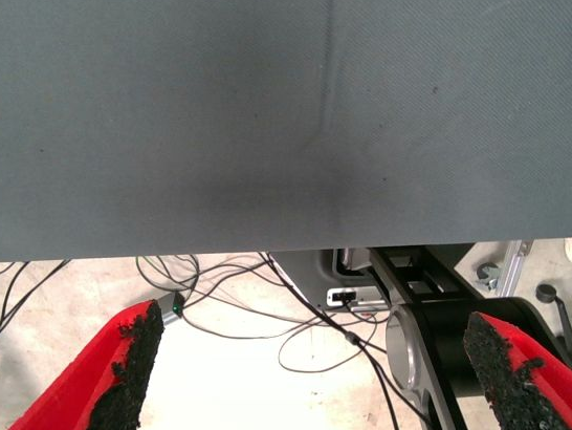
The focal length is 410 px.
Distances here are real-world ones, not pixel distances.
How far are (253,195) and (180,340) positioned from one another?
1464 millimetres

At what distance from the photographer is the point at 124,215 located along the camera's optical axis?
20.0 centimetres

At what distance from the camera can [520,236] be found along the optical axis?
22.9cm

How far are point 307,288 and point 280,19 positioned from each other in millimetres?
861

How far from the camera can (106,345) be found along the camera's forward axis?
0.07 meters

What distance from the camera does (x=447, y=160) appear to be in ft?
0.66

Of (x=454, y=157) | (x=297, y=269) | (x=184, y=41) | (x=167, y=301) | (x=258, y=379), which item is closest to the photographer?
(x=184, y=41)

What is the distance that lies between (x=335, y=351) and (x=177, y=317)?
66.6 centimetres

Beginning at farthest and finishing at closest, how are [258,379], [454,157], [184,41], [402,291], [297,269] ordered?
[258,379] → [297,269] → [402,291] → [454,157] → [184,41]

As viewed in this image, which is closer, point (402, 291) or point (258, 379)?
point (402, 291)

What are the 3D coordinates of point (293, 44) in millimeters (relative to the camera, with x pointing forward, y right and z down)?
(165, 3, -68)

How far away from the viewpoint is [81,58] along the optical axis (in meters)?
0.16

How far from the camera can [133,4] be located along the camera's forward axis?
0.499ft

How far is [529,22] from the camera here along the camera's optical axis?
168 millimetres

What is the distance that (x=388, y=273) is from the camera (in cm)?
68.2

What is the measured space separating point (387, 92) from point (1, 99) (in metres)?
0.16

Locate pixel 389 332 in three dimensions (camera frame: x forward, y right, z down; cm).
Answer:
(57.8, 14.7, 16.8)

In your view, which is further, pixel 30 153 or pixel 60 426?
pixel 30 153

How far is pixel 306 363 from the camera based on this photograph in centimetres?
165.5

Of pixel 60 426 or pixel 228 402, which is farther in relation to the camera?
pixel 228 402

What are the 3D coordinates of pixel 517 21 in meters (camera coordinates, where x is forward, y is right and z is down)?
(0.167, 0.094, -0.078)

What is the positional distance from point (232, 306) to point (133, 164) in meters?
1.32

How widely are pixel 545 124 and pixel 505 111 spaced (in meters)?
0.02
